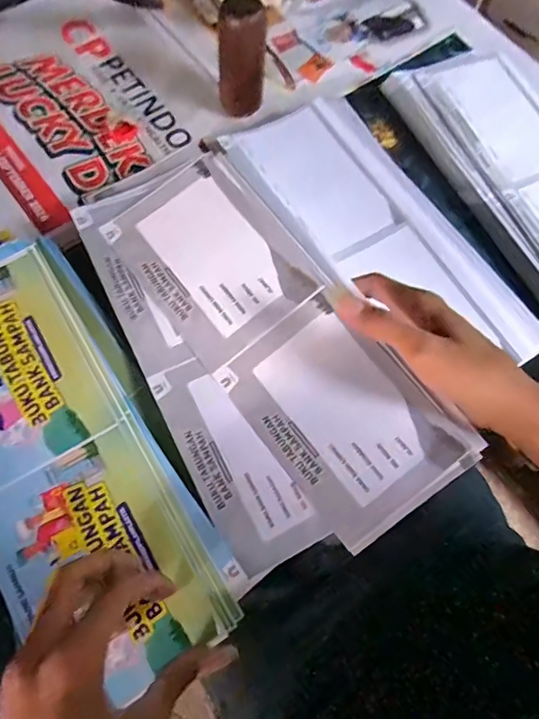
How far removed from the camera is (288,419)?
339 millimetres

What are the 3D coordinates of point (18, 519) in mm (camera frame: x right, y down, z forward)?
(-163, 104, 310)

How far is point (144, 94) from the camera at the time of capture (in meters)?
0.49

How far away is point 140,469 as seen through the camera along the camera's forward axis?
324 mm

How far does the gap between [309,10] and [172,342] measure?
452 mm

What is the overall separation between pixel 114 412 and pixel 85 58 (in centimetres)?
40.3

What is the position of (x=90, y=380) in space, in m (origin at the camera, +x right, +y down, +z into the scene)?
(-0.127, 0.015, 0.339)

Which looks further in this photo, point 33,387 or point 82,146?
point 82,146

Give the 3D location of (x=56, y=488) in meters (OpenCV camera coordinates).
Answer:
(-0.142, 0.086, 0.317)

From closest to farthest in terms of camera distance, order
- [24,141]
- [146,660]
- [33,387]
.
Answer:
[146,660] < [33,387] < [24,141]

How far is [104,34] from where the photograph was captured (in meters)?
0.51

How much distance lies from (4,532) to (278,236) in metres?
0.28

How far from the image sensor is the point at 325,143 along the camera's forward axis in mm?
446

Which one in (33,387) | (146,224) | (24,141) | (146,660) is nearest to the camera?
(146,660)

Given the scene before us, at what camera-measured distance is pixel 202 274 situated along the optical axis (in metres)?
0.37

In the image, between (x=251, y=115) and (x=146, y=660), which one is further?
(x=251, y=115)

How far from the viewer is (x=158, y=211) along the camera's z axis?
1.264 feet

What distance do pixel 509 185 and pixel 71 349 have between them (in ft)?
1.36

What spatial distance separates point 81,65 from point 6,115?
9.7 cm

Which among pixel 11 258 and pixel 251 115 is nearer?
pixel 11 258

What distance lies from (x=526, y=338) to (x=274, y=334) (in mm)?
213

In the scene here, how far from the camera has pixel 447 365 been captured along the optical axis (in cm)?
28.7

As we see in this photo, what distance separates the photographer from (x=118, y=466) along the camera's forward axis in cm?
32.4
